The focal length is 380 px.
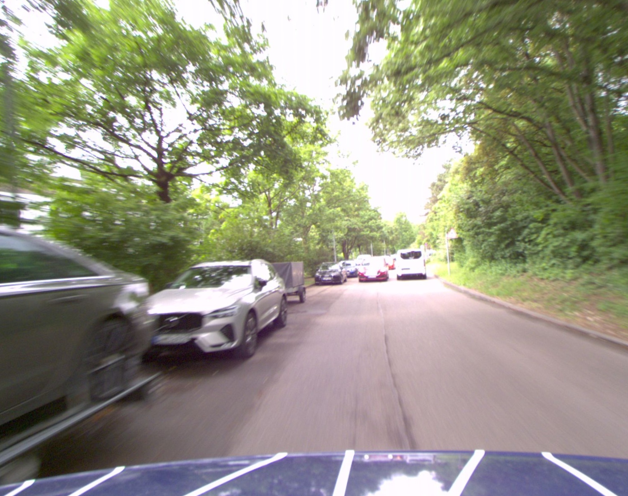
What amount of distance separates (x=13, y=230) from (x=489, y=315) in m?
10.2

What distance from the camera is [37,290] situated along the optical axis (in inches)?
116

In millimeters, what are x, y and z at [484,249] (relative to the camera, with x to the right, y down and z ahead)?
(9477, 106, 20226)

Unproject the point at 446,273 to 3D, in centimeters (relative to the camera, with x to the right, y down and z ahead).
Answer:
(941, 176, 2578)

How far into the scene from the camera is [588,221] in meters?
12.3

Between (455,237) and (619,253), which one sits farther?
(455,237)

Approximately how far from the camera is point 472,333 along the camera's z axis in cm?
805

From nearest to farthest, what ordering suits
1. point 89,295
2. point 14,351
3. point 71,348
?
point 14,351
point 71,348
point 89,295

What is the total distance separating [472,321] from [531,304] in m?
2.36

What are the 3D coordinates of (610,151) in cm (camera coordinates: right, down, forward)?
(1001, -323, 1204)

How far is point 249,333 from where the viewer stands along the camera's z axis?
21.0 ft

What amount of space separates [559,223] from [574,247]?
2.24 metres

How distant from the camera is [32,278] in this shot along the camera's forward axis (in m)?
2.92

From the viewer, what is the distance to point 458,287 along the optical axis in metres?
17.8

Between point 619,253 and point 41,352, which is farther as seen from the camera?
point 619,253

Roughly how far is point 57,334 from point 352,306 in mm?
11256

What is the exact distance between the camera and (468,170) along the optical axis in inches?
754

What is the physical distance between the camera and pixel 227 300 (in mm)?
6603

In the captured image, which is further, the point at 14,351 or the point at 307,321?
the point at 307,321

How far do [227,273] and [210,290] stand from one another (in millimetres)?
968

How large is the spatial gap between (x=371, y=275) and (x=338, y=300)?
954 centimetres

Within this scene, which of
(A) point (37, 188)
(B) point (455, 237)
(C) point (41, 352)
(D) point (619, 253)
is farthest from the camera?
(B) point (455, 237)

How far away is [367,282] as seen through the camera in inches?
1015
